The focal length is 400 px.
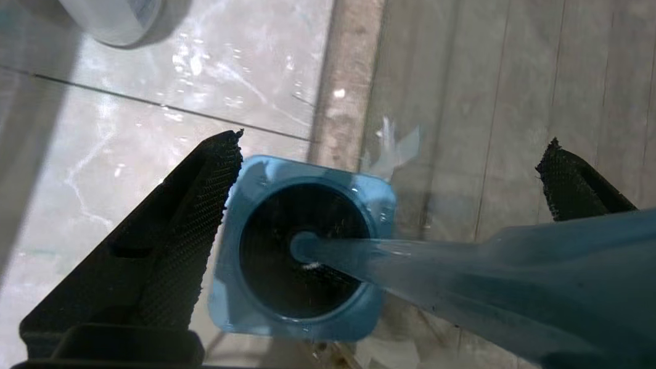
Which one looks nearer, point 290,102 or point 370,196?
point 370,196

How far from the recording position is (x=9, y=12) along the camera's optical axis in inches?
13.91

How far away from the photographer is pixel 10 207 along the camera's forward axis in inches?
13.83

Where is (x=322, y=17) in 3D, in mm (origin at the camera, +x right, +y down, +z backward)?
(-5, -173, -409)

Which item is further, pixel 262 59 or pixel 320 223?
pixel 262 59

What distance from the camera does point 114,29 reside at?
0.332 metres

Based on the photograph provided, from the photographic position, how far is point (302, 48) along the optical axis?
40.4 centimetres

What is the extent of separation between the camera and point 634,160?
49.6 cm

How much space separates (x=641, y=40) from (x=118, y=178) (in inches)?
26.25

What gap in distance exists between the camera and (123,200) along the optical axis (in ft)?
1.210

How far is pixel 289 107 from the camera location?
0.400 meters

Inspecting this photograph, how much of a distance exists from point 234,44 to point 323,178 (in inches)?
9.00

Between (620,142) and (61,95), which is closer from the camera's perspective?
(61,95)

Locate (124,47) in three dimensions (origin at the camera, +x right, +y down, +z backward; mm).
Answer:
(-186, -126, -373)

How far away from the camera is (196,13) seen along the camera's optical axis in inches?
15.25

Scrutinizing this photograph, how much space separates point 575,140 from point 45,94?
56.1 centimetres
